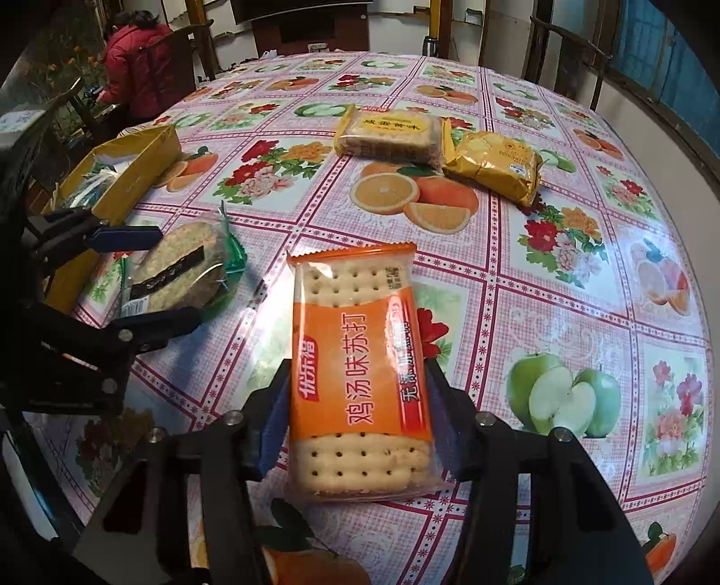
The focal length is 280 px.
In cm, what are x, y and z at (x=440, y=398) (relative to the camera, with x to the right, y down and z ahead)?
(2.8, 3.5, 8.7)

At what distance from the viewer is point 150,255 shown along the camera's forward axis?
14.4cm

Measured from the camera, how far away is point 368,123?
193mm

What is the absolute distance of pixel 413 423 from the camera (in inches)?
3.63

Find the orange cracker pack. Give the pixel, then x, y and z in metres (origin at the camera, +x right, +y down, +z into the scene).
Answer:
(356, 360), at (-0.001, 0.024, 0.104)

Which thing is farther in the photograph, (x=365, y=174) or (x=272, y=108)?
(x=272, y=108)

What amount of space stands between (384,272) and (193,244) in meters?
0.112

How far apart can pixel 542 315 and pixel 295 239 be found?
150 millimetres

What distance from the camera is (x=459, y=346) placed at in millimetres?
125

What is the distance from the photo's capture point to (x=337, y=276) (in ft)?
0.404

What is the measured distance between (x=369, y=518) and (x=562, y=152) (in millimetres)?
361

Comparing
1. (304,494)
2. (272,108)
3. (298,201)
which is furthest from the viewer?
(272,108)

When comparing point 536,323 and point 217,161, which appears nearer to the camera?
point 536,323

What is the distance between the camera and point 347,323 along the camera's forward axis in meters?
0.112

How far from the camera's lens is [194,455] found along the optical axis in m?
0.062

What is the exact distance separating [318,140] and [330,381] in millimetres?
210

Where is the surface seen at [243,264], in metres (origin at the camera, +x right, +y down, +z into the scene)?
(-0.065, -0.018, 0.147)

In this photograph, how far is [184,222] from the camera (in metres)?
0.180
